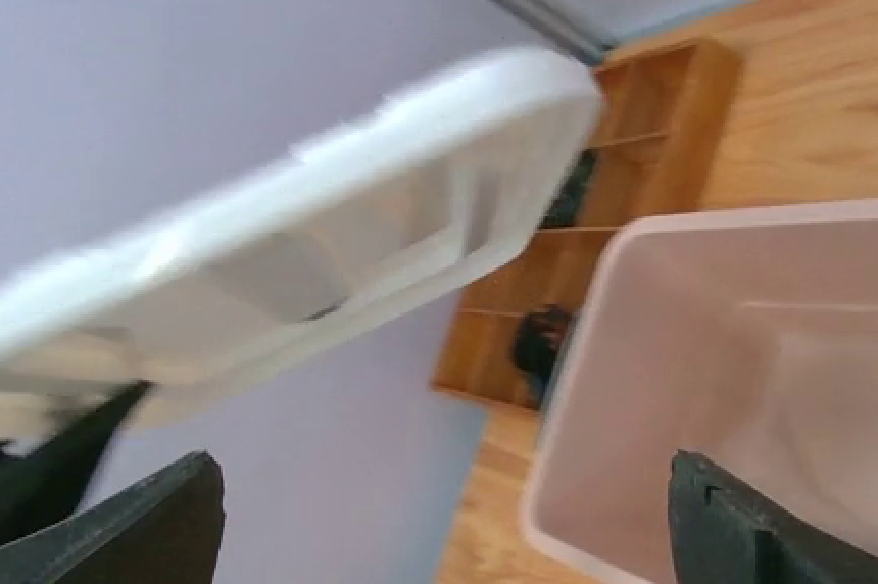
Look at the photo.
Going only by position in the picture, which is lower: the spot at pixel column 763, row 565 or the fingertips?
The spot at pixel column 763, row 565 is lower in the picture.

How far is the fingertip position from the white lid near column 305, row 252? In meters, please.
0.127 m away.

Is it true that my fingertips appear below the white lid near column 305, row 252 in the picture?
Yes.

